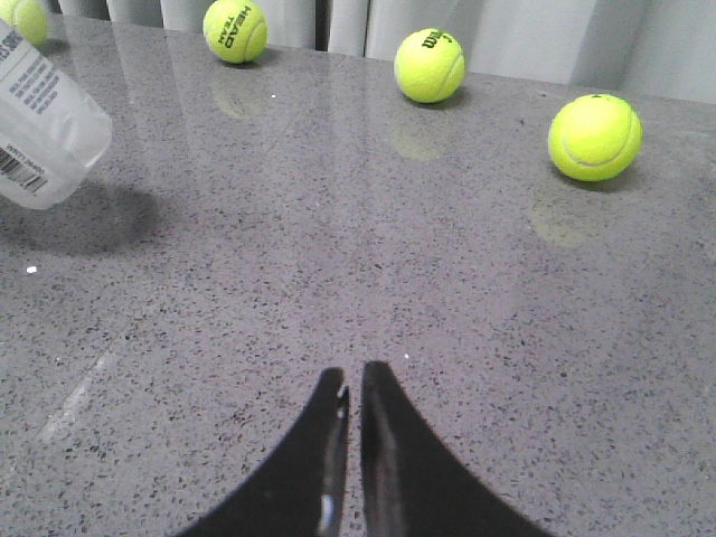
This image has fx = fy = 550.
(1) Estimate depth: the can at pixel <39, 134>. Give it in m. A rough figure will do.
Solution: Approximately 0.30 metres.
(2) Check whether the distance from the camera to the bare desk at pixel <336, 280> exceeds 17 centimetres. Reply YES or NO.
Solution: YES.
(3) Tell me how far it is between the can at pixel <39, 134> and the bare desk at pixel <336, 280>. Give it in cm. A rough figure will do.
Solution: Approximately 18 centimetres.
